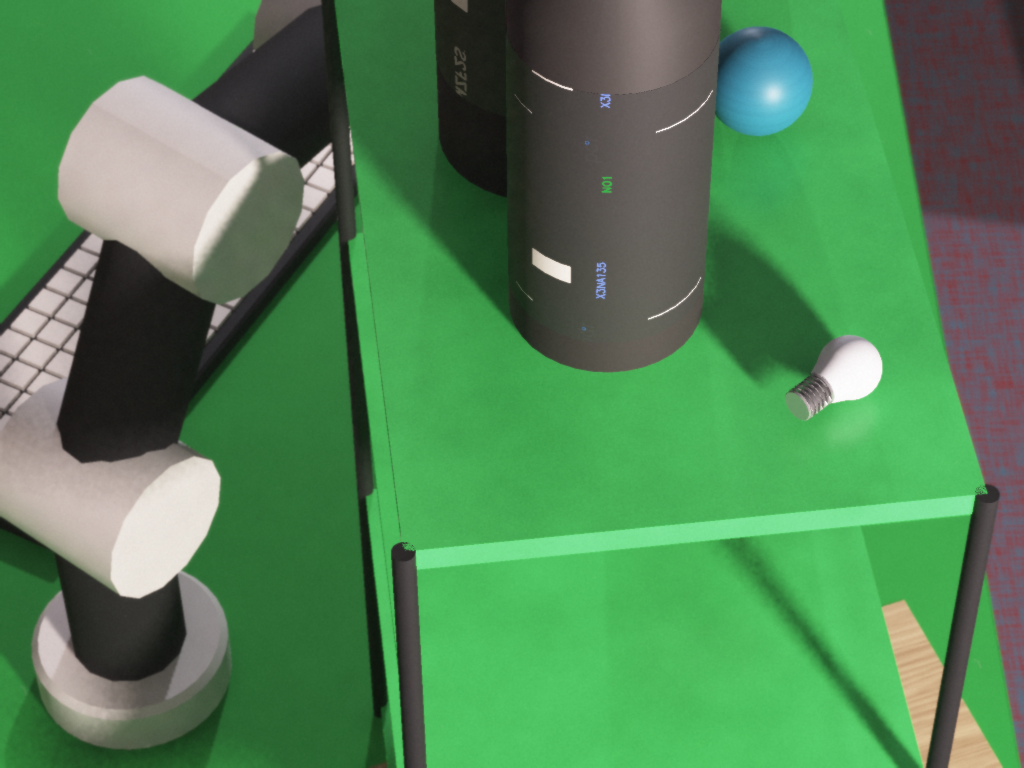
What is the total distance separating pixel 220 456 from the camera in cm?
167.0

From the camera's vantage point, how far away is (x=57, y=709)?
5.005 feet

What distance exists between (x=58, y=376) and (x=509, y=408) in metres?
0.777

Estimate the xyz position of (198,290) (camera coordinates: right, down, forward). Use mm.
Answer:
(-148, -44, 1348)

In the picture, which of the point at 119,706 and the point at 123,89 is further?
the point at 119,706

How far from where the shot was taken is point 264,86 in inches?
55.52

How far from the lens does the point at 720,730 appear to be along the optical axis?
1093 mm

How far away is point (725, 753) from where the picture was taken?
1.086m

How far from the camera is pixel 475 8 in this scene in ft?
3.191

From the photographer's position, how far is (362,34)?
1.093 metres

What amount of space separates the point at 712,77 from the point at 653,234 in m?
0.058

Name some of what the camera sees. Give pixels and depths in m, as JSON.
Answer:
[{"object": "ball", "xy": [761, 81], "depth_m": 1.024}]

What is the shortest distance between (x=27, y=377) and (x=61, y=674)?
235 mm

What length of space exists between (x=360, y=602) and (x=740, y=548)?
19.00 inches

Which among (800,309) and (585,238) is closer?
(585,238)

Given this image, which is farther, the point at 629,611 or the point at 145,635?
the point at 145,635

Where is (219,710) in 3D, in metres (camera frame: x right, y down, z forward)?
(-0.159, 0.178, 1.549)

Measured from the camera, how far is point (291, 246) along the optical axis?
5.790ft
